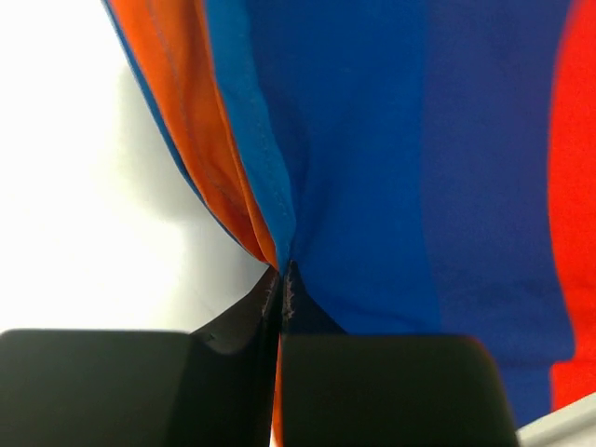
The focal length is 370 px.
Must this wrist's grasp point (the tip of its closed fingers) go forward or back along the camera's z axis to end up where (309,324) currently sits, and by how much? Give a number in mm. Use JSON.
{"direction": "back", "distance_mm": 65}

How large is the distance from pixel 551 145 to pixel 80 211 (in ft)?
0.685

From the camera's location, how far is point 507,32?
14.1cm

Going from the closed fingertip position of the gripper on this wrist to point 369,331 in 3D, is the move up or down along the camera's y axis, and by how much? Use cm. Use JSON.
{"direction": "down", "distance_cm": 3.6}

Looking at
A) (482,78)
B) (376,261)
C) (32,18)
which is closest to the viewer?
(32,18)

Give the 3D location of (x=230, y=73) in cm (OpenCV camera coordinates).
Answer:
(-2.5, -5.8, 13.7)

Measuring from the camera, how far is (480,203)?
0.170 meters

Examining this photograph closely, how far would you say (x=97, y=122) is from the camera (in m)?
0.139

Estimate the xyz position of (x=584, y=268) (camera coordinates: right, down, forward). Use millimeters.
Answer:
(150, 22, 190)

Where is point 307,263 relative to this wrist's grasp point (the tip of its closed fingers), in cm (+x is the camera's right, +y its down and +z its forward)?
(1.1, 0.0, 2.2)

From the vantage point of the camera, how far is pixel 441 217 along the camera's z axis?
0.558ft

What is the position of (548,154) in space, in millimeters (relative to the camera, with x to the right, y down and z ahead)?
(114, -33, 165)

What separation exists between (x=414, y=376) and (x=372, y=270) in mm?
147

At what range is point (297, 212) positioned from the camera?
0.164 meters

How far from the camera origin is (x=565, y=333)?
0.205m

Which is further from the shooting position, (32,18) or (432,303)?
(432,303)

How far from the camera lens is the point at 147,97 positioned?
0.449 feet

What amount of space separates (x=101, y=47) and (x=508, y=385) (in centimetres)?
26.7

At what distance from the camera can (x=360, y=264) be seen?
17.4cm

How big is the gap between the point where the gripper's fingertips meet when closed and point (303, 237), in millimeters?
23

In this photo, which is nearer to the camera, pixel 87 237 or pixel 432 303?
pixel 87 237

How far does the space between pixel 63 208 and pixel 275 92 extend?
0.100 meters

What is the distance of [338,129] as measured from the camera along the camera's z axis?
153mm

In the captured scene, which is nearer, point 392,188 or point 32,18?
point 32,18

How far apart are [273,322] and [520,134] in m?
0.143

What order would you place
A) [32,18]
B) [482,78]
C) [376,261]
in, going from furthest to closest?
1. [376,261]
2. [482,78]
3. [32,18]

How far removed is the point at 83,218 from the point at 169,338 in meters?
0.145
